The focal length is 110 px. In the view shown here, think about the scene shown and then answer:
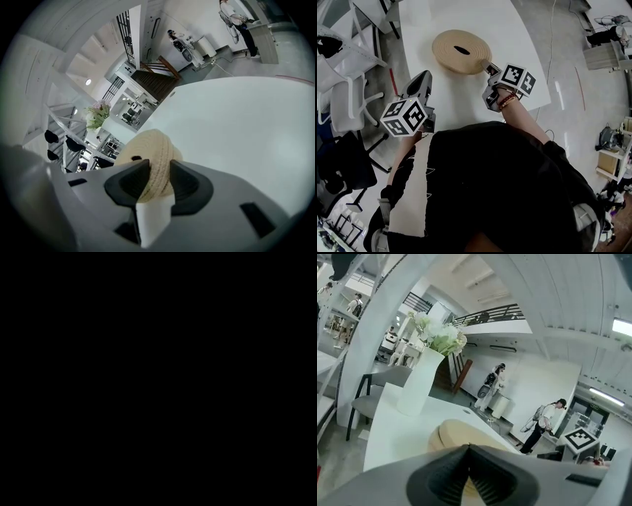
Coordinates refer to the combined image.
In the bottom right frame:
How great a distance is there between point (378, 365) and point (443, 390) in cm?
206.6

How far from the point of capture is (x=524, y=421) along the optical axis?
2.931 metres

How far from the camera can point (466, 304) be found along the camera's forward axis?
5775mm

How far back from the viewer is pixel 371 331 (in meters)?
0.632

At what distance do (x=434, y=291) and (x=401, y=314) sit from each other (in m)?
2.260

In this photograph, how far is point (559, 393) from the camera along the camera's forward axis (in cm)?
258.6

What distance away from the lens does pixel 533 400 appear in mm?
2986

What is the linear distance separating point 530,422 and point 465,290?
7.057m

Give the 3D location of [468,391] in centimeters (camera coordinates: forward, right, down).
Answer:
(473.2, -25.0, 48.8)

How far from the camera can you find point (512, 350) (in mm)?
3580

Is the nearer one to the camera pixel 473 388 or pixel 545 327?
pixel 545 327

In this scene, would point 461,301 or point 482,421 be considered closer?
point 482,421

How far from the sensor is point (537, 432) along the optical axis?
209.8 cm

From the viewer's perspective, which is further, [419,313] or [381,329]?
[381,329]

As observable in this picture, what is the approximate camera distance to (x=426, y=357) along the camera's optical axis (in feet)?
1.071

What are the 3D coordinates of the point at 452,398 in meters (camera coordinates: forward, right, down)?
(2.984, -0.628, 0.515)

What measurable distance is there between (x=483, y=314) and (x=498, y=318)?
103.7 centimetres
